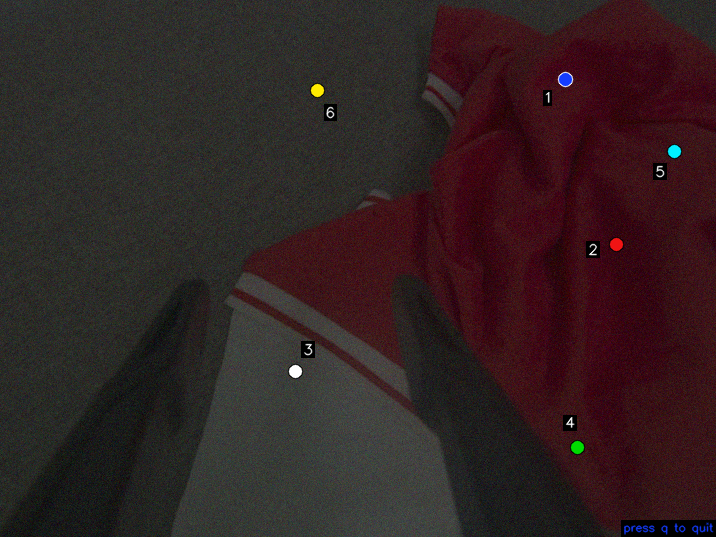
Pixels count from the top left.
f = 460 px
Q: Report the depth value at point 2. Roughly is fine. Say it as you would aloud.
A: nineteen centimetres
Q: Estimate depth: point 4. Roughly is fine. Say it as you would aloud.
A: nineteen centimetres
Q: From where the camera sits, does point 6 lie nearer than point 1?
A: no
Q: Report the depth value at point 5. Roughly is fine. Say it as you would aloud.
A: eighteen centimetres
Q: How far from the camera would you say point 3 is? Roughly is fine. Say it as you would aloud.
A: nineteen centimetres
